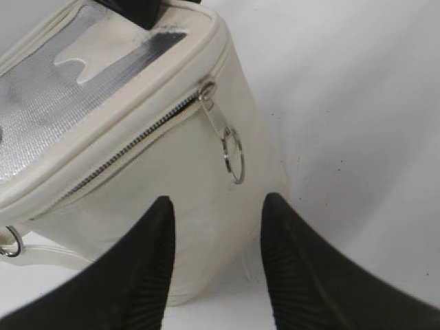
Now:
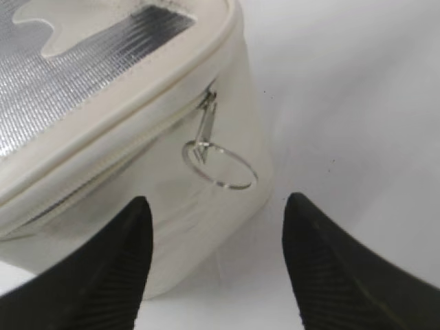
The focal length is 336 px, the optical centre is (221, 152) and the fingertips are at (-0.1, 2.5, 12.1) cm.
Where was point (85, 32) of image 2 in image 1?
[109, 61]
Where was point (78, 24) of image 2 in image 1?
[103, 54]
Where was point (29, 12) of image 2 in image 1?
[66, 55]
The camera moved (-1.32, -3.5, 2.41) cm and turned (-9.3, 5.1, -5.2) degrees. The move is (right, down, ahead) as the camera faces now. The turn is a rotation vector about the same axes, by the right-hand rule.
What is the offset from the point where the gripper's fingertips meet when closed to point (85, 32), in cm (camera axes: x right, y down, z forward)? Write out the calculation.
Same point in image 1: (109, 61)
Lens distortion: small
Without the rotation = (109, 61) rotated by (9.3, -5.1, 5.2) degrees = (78, -18)
Shift in y = -18 - 32 = -50 px
Pixels from centre = -18 - 152 = -170 px
Depth = (focal length * move down - pixels from centre * move ahead) / shift = (336 * (-3.5) - (-170) * 2.41) / (-50) = (-1176 - (-409.7)) / (-50) = -766.3 / (-50) = 15.3 cm
Right of the camera = (x - centre x) * depth / focal length = (85 - 221) * 15.3 / 336 = -6.2 cm
Down from the camera = (y - centre y) * depth / focal length = (32 - 152) * 15.3 / 336 = -5.5 cm
Offset = (right, down, depth) - fingertips = (-6.2, -5.5, 15.3) - (-0.1, 2.5, 12.1) = (-6.1, -8.0, 3.2) cm
Between the fingers? no
